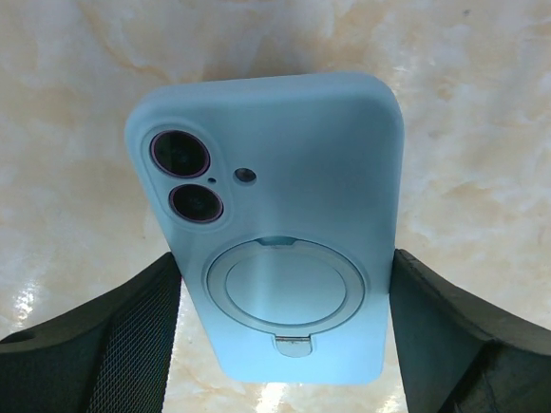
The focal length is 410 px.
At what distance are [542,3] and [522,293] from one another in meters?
0.142

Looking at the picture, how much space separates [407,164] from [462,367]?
10.2cm

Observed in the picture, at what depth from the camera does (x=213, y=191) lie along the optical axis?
11.6 centimetres

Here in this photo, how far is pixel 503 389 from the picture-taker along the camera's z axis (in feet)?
0.225

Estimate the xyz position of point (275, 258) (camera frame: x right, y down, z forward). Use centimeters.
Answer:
(0.0, 1.7, 13.1)

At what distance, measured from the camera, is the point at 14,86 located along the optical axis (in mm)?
144

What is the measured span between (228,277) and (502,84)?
0.130 metres

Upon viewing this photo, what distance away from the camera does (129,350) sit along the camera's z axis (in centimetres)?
9.4

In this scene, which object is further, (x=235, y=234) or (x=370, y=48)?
(x=370, y=48)

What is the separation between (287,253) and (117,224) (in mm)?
82

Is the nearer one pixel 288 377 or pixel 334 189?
pixel 334 189

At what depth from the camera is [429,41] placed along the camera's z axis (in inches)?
5.88

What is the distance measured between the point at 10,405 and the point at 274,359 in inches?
4.91

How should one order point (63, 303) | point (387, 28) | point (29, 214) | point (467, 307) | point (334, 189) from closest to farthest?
point (467, 307) → point (334, 189) → point (387, 28) → point (29, 214) → point (63, 303)

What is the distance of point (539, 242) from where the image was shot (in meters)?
0.197

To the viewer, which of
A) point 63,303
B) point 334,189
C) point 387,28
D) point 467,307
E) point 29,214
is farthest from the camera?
point 63,303

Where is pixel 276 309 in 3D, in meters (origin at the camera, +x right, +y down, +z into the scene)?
(0.001, 0.037, 0.148)

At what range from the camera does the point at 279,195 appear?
0.379 ft

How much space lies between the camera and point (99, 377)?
0.258 ft

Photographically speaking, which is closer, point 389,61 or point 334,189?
point 334,189

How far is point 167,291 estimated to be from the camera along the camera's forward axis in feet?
0.406

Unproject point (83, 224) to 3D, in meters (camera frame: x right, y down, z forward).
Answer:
(-0.079, 0.007, 0.171)

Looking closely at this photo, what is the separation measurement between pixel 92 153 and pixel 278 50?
0.262ft
